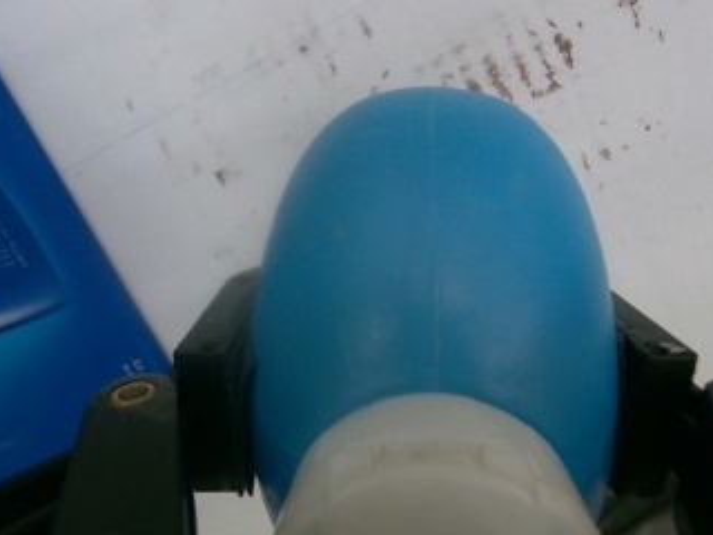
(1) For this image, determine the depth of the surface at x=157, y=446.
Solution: 5.9 centimeters
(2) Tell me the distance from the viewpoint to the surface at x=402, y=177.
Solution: 7.7 centimeters
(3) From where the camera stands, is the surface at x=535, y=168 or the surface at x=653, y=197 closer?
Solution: The surface at x=535, y=168
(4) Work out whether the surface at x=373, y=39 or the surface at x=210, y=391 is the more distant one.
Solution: The surface at x=373, y=39
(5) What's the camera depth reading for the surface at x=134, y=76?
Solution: 24.4 centimeters
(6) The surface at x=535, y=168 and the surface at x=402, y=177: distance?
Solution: 2.3 centimeters
